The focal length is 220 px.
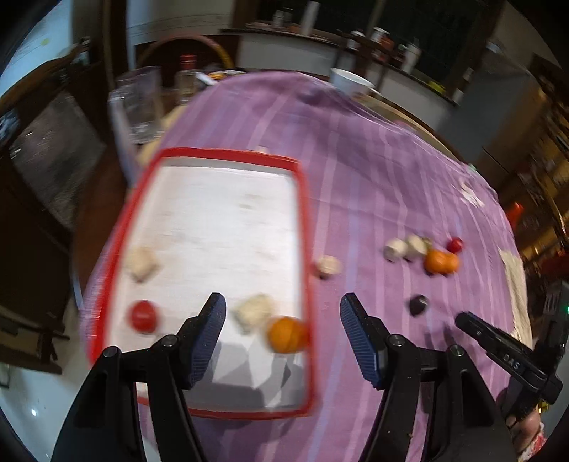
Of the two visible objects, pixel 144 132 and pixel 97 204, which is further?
pixel 144 132

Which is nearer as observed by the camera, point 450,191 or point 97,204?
point 97,204

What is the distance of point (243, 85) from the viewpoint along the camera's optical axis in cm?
34.3

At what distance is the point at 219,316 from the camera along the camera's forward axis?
0.350 ft

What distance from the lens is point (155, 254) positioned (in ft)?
0.695

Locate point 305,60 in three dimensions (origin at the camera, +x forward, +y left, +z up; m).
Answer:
(1.126, -0.153, 1.230)

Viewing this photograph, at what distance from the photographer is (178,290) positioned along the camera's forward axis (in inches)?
7.82

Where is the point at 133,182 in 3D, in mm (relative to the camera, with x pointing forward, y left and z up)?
(277, 235, 89)

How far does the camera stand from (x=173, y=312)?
7.33 inches

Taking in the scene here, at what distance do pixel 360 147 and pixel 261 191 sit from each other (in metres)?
0.248

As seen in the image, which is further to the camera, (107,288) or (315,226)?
(315,226)

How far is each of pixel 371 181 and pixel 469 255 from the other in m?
0.256

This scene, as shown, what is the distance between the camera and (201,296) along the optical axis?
0.659 ft

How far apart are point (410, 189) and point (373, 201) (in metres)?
0.126

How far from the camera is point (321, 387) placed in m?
0.176

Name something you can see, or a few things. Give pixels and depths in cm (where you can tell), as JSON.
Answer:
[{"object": "red-rimmed white tray", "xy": [302, 227], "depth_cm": 24.4}, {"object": "glass mug", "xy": [141, 103]}, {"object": "orange", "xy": [286, 334], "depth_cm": 17.1}, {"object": "white cup", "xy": [350, 82], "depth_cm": 39.2}, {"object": "red fruit", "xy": [143, 315], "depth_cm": 15.6}, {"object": "bottle", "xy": [187, 80], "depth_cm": 39.5}]

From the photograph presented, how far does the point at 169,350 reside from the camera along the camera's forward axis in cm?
7.0

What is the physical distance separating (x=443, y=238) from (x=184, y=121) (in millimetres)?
501
